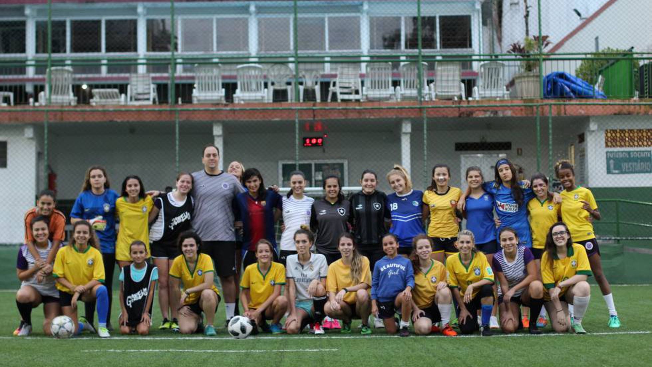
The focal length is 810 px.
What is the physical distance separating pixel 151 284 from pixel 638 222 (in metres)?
9.80

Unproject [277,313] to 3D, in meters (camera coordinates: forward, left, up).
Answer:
(7.74, 0.46, -1.24)

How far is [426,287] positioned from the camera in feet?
24.6

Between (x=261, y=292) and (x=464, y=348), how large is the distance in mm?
2235

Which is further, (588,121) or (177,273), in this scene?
(588,121)

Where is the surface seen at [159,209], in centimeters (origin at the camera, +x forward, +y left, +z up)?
(819, 168, -26)

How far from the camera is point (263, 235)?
8.30 metres

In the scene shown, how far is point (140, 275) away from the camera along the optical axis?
780 centimetres

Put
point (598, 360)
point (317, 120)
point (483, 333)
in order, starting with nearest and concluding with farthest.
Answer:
point (598, 360) → point (483, 333) → point (317, 120)

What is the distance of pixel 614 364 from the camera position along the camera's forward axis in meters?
5.52

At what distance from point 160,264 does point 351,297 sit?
198 centimetres

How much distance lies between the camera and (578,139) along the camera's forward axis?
17250 millimetres

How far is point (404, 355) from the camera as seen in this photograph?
6027mm

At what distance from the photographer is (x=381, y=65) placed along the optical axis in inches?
640

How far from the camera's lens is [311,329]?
7.81m

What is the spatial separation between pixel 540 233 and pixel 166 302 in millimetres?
3757

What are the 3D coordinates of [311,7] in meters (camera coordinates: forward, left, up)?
(19.95, 0.36, 4.32)

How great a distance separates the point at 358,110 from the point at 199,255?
845cm

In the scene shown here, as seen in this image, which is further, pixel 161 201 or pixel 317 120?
pixel 317 120

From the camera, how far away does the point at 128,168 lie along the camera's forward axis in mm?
18375

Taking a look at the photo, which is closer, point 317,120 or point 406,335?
point 406,335

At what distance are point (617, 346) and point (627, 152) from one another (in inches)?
426

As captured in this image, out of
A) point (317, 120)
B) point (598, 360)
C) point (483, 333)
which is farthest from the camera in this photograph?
point (317, 120)
